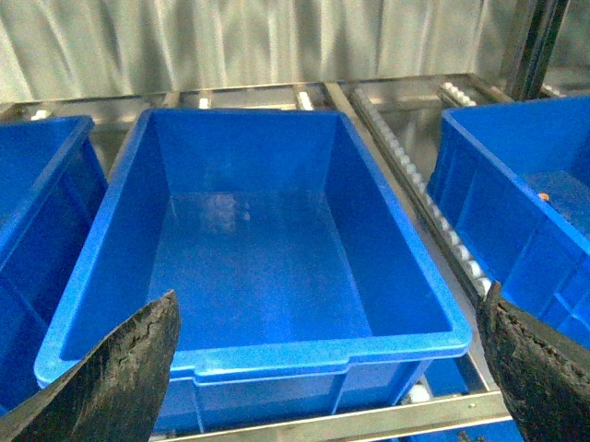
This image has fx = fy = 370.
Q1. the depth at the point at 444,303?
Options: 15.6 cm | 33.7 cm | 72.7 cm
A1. 33.7 cm

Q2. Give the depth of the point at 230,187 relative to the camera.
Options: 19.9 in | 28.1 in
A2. 28.1 in

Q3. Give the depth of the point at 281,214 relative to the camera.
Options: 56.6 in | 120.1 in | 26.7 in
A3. 26.7 in

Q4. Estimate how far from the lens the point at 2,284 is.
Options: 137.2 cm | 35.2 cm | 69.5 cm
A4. 35.2 cm

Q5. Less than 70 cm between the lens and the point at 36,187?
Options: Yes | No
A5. Yes

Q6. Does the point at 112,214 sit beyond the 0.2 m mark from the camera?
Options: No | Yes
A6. Yes

